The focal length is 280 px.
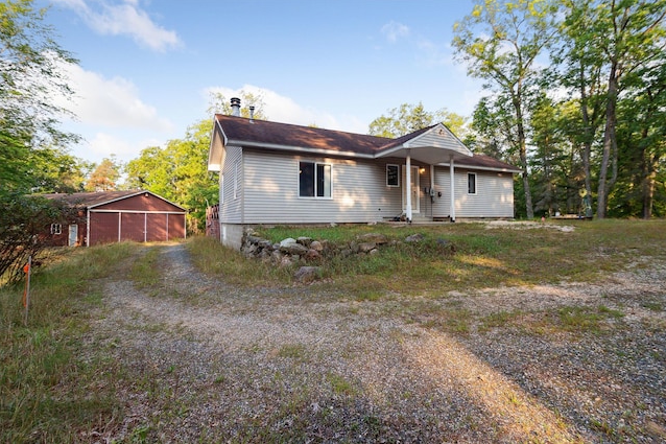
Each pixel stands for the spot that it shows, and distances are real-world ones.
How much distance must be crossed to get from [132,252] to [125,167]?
39016 millimetres

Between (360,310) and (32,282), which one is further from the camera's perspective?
(32,282)

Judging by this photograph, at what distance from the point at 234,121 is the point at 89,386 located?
11269 millimetres

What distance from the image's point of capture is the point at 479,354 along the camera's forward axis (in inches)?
117

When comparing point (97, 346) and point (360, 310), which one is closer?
point (97, 346)

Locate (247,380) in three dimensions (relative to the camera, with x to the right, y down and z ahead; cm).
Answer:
(-78, 145, 260)

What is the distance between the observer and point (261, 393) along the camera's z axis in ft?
7.89

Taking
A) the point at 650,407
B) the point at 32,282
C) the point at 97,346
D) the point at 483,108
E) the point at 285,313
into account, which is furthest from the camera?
the point at 483,108

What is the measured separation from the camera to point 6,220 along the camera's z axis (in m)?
5.33

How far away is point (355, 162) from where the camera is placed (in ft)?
39.8

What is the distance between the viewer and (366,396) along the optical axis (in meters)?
2.33

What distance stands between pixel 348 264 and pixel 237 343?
395 centimetres

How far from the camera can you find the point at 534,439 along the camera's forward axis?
185 centimetres

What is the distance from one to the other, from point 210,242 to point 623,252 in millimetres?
15026

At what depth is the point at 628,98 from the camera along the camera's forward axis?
1877cm

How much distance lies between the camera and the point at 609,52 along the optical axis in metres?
16.6

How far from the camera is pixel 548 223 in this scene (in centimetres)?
1289

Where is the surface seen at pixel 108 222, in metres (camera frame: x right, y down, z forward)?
(-16.49, -0.01, 20.79)

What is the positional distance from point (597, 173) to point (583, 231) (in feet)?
68.0

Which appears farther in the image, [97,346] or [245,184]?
[245,184]

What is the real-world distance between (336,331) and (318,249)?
389cm

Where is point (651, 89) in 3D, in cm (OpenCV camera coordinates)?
(1977, -823, 1760)

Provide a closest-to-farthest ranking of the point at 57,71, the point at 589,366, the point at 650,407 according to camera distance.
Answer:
the point at 650,407 < the point at 589,366 < the point at 57,71
